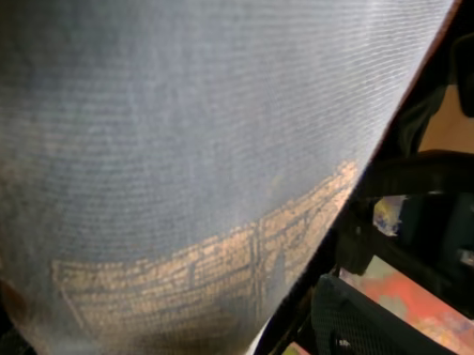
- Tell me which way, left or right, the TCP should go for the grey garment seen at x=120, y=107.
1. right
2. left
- 2
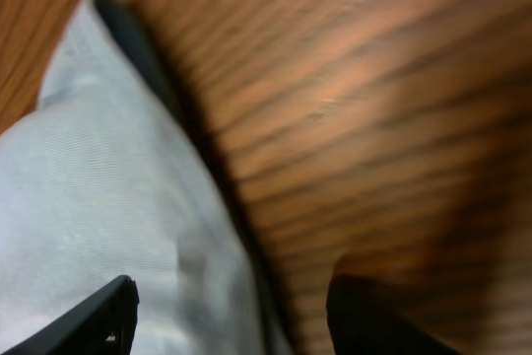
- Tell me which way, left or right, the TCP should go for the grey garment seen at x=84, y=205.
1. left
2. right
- 1
